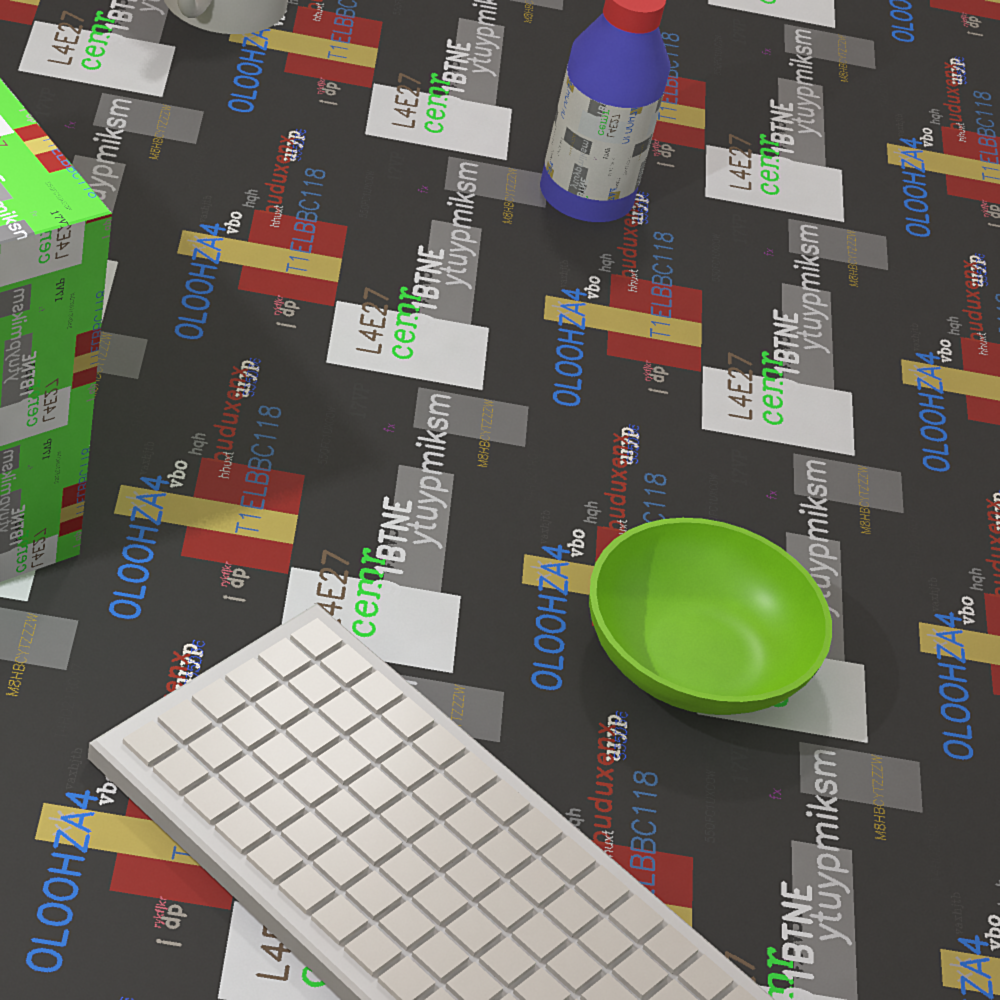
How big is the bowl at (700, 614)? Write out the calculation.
Physical size ≈ 11.0 cm
Endpoints: (591, 578), (825, 656)
Size in the image = √((825 − 591)² + (656 − 578)²) = 247 px
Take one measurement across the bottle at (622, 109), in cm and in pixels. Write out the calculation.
Physical size ≈ 5.1 cm
Endpoints: (561, 95), (656, 118)
Size in the image = √((656 − 561)² + (118 − 95)²) = 98 px
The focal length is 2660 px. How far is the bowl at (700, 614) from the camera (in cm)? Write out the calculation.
Depth = focal length × physical size / size in the image = 2660 × 11.0 / 247 = 118.5 cm
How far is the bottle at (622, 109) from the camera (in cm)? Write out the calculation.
Depth = focal length × physical size / size in the image = 2660 × 5.1 / 98 = 138.4 cm
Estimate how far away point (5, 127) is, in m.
1.077
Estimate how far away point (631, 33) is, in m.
1.355
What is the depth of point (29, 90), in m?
1.419
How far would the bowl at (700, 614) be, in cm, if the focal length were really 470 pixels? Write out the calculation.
Depth = focal length × physical size / size in the image = 470 × 11.0 / 247 = 20.9 cm
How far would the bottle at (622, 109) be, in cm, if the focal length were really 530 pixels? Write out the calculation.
Depth = focal length × physical size / size in the image = 530 × 5.1 / 98 = 27.6 cm
